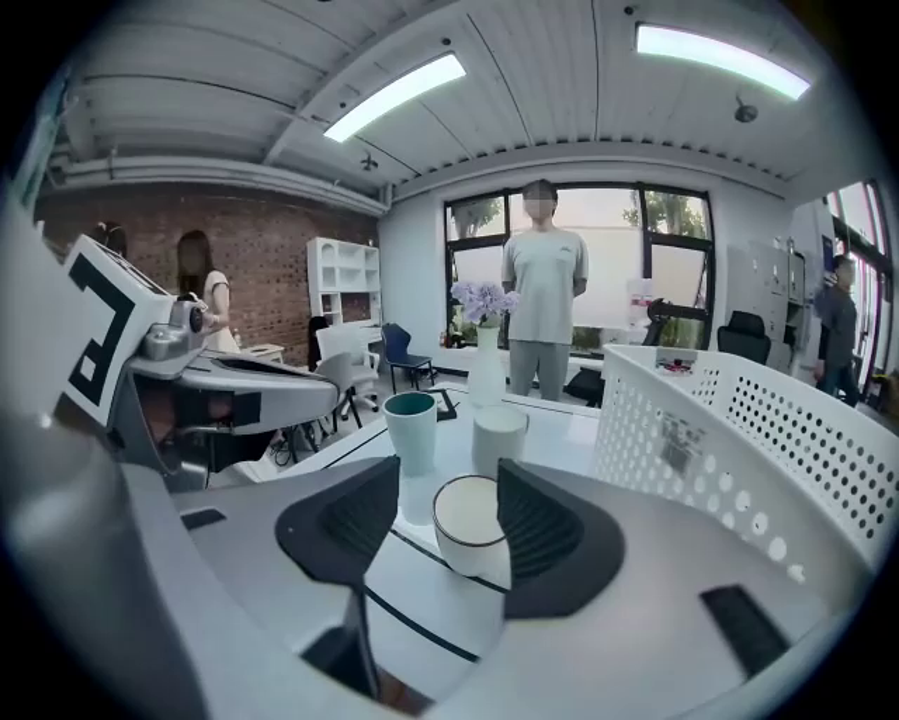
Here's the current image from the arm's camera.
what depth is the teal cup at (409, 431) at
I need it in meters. About 0.28 meters from the camera.
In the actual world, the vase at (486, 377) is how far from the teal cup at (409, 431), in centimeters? About 28 centimeters.
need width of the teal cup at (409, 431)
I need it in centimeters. Somewhere near 6 centimeters.
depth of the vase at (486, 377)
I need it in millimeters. It's about 520 millimeters away.
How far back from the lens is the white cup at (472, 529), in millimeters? That's 140 millimeters.
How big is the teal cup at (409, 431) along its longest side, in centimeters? Estimated 14 centimeters.
